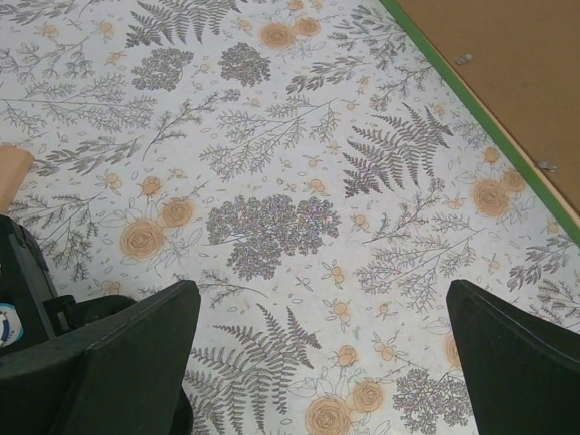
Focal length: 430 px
depth of point (223,74)
49.9 cm
What's the z-distance of point (558,76) from the camera?
50.6 cm
What is the distance between the camera and point (83,314)?
35.6 cm
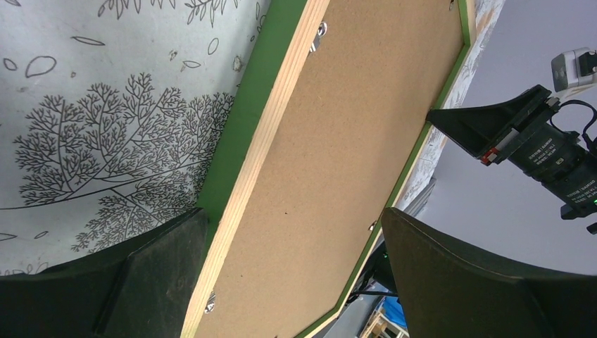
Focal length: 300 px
depth of point (424,131)
40.7 cm
What's the z-distance of point (74,35) from the camera?
8.9 cm
What is the distance between the camera and point (248,48)?
14.0 cm
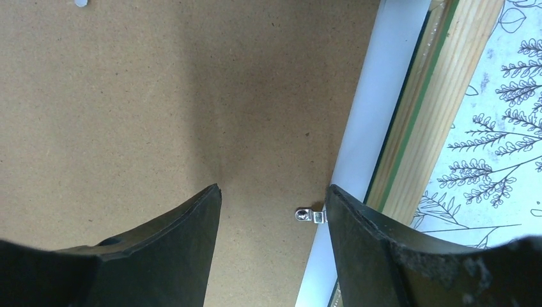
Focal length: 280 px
depth of point (341,25)
12.0 cm
What's the z-distance of point (100,25) from the camera?
13.7 cm
What is the distance between the camera and point (91,196)?
17.2 cm
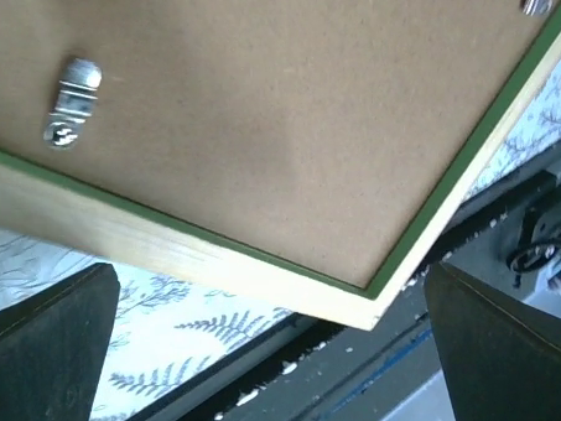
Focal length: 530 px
depth of point (346,182)
20.1 cm
What's the z-distance of point (83,250) from the camera?
15.1 cm
What is the distance between the camera and point (443,31)?
19.3 cm
